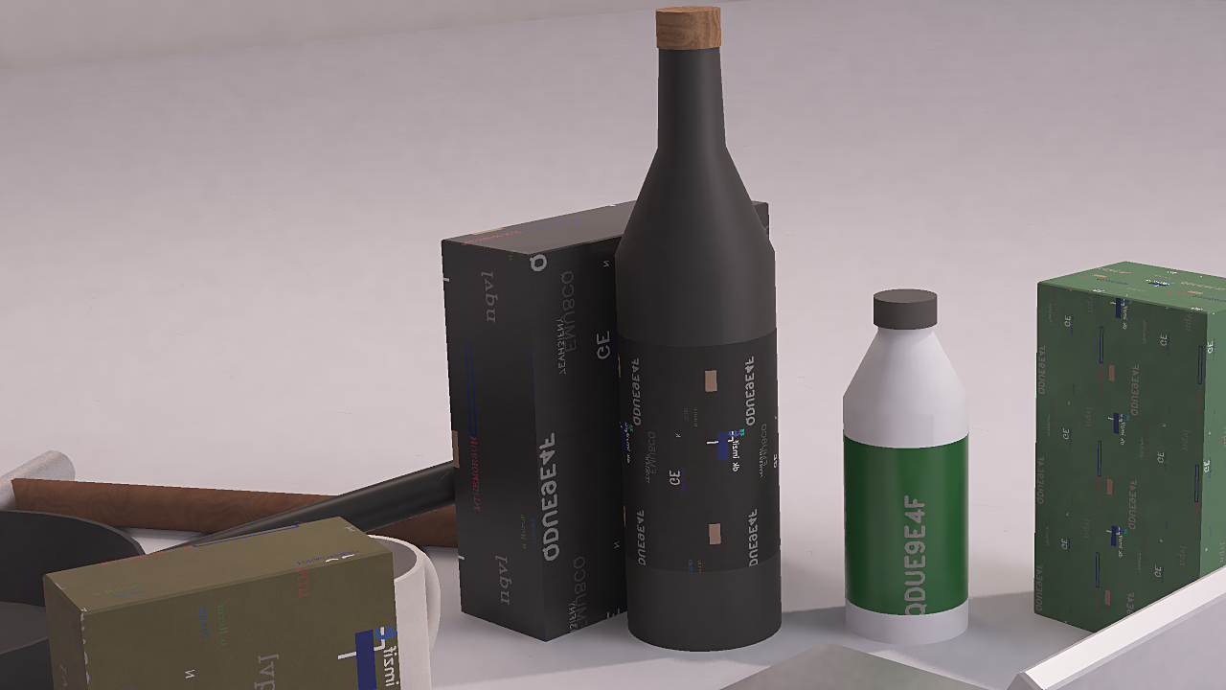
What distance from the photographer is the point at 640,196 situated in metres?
1.030

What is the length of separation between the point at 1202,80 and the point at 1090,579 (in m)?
2.129

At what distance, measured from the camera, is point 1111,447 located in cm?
102.4

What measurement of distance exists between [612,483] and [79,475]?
17.33 inches

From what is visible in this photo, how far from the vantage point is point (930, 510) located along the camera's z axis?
103.2 cm

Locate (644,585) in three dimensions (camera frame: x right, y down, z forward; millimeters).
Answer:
(15, 115, 1055)

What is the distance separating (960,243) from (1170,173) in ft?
1.411

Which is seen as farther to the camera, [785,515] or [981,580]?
[785,515]

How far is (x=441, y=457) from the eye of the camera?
1.381m

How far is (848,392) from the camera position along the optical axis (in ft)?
3.434

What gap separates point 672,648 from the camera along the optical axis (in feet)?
3.452

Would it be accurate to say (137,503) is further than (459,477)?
Yes

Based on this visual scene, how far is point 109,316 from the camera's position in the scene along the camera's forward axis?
181.4 centimetres

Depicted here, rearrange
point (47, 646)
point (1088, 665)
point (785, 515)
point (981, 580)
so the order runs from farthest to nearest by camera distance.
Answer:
point (785, 515) > point (981, 580) > point (47, 646) > point (1088, 665)

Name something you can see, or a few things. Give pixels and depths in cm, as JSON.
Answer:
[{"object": "box", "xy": [1127, 439], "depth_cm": 101.6}]

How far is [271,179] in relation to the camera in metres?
2.479

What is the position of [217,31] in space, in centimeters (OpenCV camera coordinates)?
(-70.6, -56.1, 392.6)

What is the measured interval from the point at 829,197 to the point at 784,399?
0.780 m
